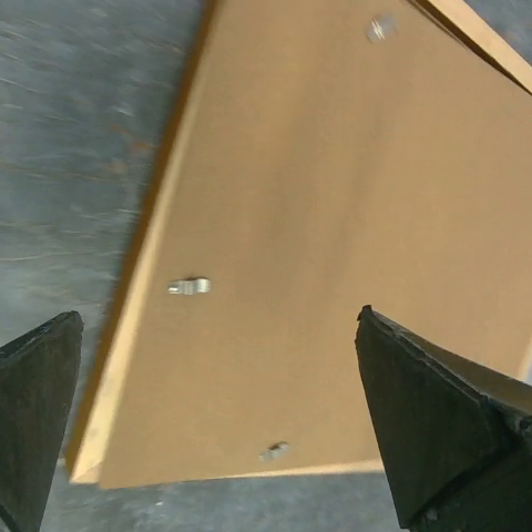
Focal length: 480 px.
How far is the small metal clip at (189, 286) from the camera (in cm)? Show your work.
Actual span: about 2.4 cm
Endpoints: (167, 289), (210, 284)
Span in the image = sqrt((210 - 167)^2 + (289 - 284)^2) = 43 px
Depth = focal length * actual span / span in the image = 480 * 2.4 / 43 = 26.8 cm
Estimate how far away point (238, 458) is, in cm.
30.6
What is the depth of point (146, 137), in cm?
24.3
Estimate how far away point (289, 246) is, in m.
0.281
